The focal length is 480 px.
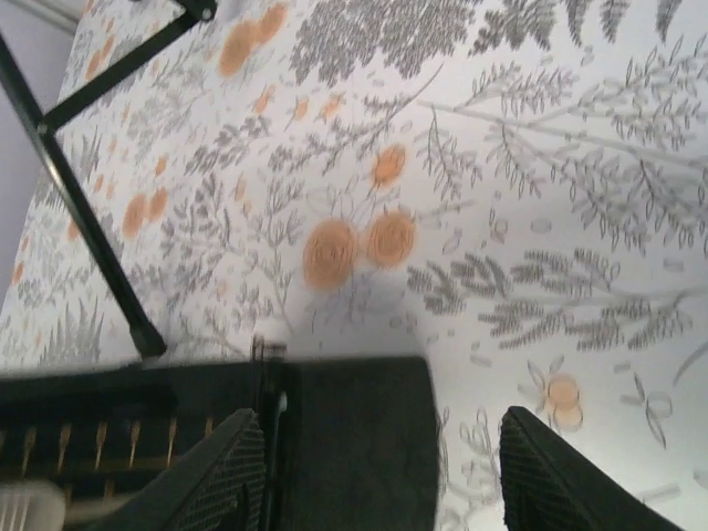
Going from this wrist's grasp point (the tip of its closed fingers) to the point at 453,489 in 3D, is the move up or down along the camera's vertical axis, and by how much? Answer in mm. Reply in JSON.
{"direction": "down", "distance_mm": 51}

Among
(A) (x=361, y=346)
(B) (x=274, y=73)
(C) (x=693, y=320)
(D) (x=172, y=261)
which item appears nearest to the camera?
(C) (x=693, y=320)

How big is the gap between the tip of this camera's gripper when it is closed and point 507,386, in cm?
9.4

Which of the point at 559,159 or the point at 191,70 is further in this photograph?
the point at 191,70

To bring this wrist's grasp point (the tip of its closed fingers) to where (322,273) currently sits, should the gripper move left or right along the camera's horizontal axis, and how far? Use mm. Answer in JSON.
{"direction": "left", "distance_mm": 23}

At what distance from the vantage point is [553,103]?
186mm

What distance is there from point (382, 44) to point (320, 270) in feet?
0.43

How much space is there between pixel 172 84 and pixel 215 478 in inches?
17.81

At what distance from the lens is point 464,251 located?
199 millimetres

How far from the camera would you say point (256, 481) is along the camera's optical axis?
6.6cm

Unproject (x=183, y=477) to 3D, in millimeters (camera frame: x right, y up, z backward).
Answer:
(-23, -28, -64)

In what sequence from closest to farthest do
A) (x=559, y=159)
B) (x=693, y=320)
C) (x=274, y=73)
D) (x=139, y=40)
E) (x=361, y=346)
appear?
(x=693, y=320), (x=559, y=159), (x=361, y=346), (x=274, y=73), (x=139, y=40)

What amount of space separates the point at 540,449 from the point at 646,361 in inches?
3.93

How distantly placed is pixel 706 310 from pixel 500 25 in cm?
14.9

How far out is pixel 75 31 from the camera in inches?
28.70

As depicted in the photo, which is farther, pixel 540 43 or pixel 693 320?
pixel 540 43

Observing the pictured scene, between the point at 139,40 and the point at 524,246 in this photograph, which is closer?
the point at 524,246

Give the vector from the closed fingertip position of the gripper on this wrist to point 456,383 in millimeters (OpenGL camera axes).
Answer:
(35, -12, -93)

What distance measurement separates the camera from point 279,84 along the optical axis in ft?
1.06

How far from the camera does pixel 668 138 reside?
0.15 metres

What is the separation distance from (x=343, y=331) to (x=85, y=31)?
2.277 feet

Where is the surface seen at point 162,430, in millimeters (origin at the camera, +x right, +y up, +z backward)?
(-63, -55, -159)

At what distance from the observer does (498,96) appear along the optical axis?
205 mm

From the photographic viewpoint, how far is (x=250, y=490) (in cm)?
6.4

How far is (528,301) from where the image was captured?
0.18m

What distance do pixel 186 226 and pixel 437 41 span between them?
22.7cm

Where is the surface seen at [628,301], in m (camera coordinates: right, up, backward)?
(0.091, -0.012, -0.153)
